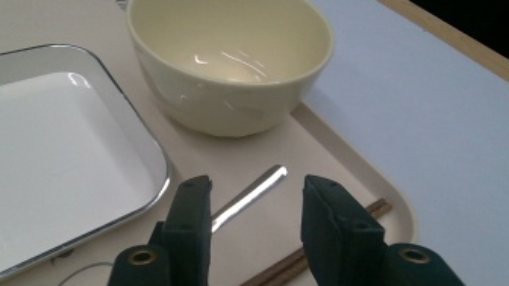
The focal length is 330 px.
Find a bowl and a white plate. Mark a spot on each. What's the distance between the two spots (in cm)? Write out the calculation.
Bowl: pixel (234, 55), depth: about 25.9 cm
White plate: pixel (38, 164), depth: about 19.2 cm
Difference across the image: about 14.6 cm
Depth difference = 25.9 - 19.2 = 6.7 cm
Straight-line distance = sqrt(difference across the image^2 + depth difference^2) = sqrt(14.6^2 + 6.7^2) = 16.1 cm
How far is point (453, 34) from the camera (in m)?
0.412
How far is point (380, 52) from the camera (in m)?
0.323
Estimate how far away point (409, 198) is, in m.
0.219
